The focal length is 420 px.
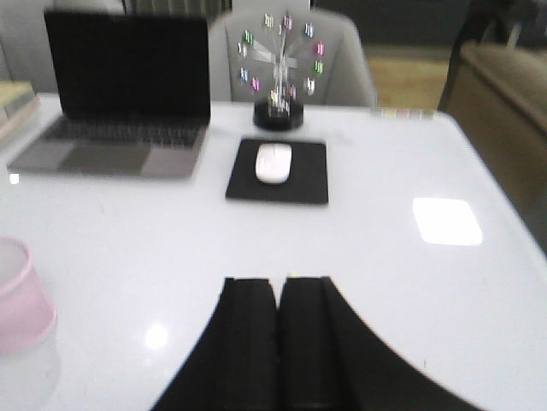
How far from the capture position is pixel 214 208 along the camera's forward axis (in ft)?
2.10

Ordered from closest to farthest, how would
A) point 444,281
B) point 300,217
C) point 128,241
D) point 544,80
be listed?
point 444,281 < point 128,241 < point 300,217 < point 544,80

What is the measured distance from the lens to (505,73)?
1.36 metres

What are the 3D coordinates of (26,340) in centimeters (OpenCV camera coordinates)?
(-25.4, 15.0, 44.1)

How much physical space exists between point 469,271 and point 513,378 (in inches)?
5.72

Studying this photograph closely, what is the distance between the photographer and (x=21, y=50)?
114.9 cm

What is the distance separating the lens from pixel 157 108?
0.84 meters

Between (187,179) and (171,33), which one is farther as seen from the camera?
(171,33)

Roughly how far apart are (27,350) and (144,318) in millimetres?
119

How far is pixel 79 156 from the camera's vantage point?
0.72 meters

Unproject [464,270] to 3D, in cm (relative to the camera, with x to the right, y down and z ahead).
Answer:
(25.4, 9.8, 55.7)

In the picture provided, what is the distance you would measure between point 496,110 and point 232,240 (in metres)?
1.14

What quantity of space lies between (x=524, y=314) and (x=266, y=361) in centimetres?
52.9

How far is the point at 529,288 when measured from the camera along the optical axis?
534 millimetres

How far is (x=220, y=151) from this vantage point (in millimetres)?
769

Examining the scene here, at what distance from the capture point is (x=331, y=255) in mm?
570

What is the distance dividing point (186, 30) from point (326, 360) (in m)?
0.78

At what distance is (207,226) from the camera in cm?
60.8

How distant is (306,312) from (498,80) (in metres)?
1.52

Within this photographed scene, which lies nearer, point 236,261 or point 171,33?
point 236,261

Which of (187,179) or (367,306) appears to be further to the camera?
(187,179)

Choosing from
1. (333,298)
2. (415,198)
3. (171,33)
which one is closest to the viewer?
(333,298)

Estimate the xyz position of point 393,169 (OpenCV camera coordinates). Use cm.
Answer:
(21.5, -4.6, 73.7)
